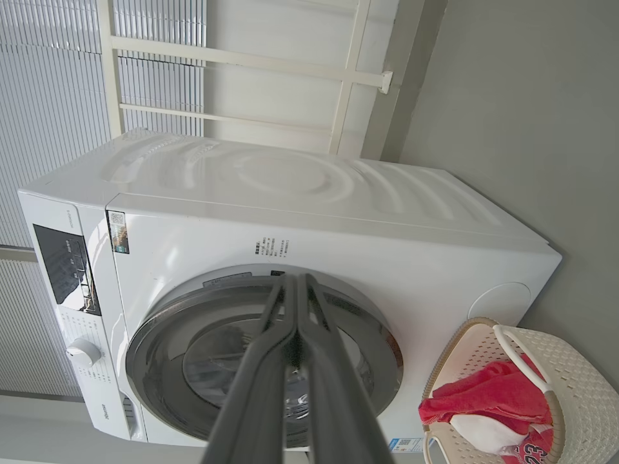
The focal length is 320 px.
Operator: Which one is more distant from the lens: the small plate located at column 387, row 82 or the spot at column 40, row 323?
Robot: The farther one is the spot at column 40, row 323.
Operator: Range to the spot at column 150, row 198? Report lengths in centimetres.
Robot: Maybe 46.7 centimetres.
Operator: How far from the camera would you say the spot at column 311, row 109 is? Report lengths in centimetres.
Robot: 143.2 centimetres from the camera.
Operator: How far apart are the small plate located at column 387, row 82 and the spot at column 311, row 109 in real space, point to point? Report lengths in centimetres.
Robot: Estimated: 32.7 centimetres.
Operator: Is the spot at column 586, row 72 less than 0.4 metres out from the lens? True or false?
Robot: false
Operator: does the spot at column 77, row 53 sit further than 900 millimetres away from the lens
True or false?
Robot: true
